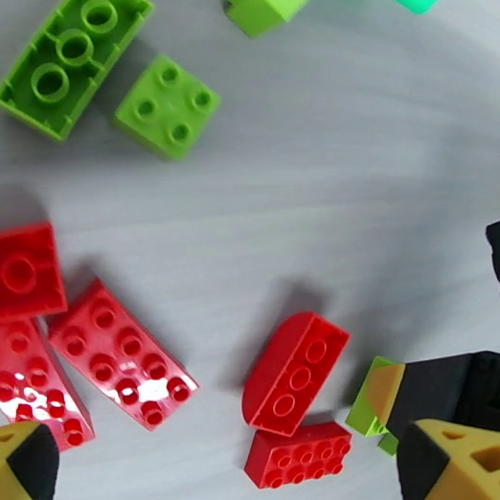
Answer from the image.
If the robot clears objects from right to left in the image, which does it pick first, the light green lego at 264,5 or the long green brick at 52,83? The light green lego.
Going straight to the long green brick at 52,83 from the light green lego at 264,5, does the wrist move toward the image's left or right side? Left.
